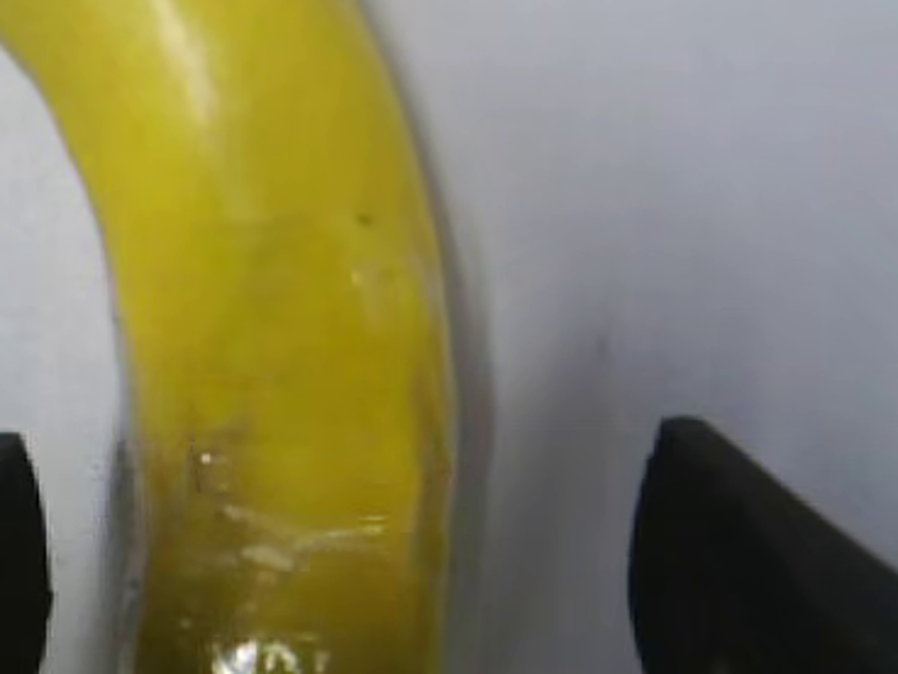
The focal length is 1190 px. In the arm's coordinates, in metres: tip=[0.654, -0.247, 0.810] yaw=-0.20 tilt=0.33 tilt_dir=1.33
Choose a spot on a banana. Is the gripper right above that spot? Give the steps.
Banana: at (269, 299)
Spot straight below the gripper: (345, 531)
Error right in the image ~ -0.007 m
Error up in the image ~ 0.025 m
Image right, in the arm's axes = (cos(yaw), sin(yaw)) = (cos(-0.20), sin(-0.20)) = (0.980, -0.199)
Image up, in the arm's axes = (-sin(yaw), cos(yaw)) = (0.199, 0.980)
Move = error right * image right + error up * image up = -0.007 * (0.980, -0.199) + 0.025 * (0.199, 0.980) = (-0.002, 0.026) m
Goal = tip + move = (0.654, -0.247) + (-0.002, 0.026) = (0.652, -0.221) m
Distance to move = sqrt((-0.002)**2 + 0.026**2) = 0.026 m
Lined up (within 0.02 m)? 0.026 >= 0.02, so no
